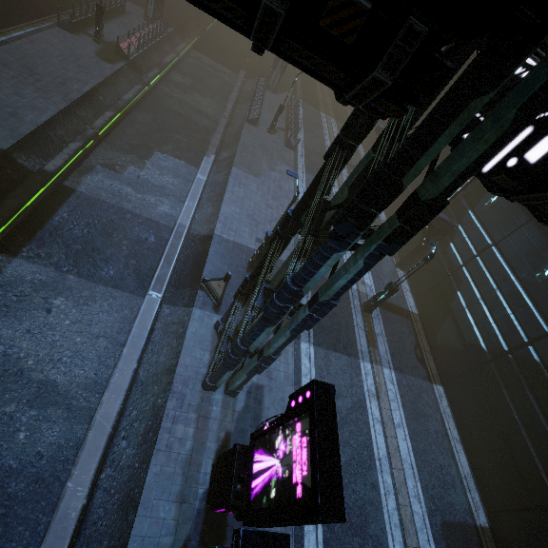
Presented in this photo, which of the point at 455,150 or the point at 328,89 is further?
the point at 328,89

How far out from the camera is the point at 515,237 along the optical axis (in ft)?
55.8

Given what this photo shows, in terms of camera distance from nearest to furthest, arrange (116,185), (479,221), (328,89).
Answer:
(116,185) < (479,221) < (328,89)

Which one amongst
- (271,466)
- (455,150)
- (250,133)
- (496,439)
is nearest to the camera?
(455,150)

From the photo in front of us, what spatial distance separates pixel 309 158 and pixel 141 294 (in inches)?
845

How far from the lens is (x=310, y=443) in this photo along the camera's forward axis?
553cm

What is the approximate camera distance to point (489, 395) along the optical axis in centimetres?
1504

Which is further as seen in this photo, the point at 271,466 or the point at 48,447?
the point at 48,447

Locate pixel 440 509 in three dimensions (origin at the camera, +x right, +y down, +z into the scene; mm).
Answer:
(6883, 9805, 12583)

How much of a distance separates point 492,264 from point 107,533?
2067cm

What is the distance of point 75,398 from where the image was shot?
10.0 m

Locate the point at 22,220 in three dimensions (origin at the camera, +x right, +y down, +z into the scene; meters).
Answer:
(-11.00, -2.33, 13.03)

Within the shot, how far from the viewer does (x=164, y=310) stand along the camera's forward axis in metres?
13.5

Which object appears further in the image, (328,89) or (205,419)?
(328,89)

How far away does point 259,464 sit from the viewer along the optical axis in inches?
285

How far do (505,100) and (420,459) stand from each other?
48.3 ft

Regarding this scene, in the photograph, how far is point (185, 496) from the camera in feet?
29.2

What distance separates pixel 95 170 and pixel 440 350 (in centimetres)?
2266

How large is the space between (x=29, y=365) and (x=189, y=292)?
6378 millimetres

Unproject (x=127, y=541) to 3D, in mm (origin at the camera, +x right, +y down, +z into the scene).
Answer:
(-3909, 7161, 7813)

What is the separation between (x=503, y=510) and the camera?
13.2m

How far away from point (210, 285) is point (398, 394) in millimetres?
10905

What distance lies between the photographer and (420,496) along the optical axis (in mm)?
12552
